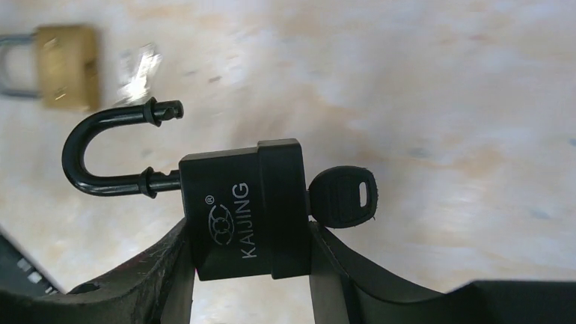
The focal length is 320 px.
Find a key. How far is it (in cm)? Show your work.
Position in the image: (339, 211)
Endpoints: (343, 166), (343, 227)
Size in pixels = 227 - 166 = 61 px
Physical size ≈ 2.5 cm
Depth = focal length × physical size / size in pixels = 320 × 2.5 / 61 = 13.1 cm
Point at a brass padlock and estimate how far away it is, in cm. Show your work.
Position in the image: (64, 44)
Endpoints: (37, 27), (40, 97)
Size in pixels = √((40 - 37)² + (97 - 27)²) = 70 px
Physical size ≈ 4.6 cm
Depth = focal length × physical size / size in pixels = 320 × 4.6 / 70 = 21.0 cm
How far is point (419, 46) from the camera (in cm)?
15.2
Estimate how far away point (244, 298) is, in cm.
21.6
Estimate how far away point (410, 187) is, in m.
0.165
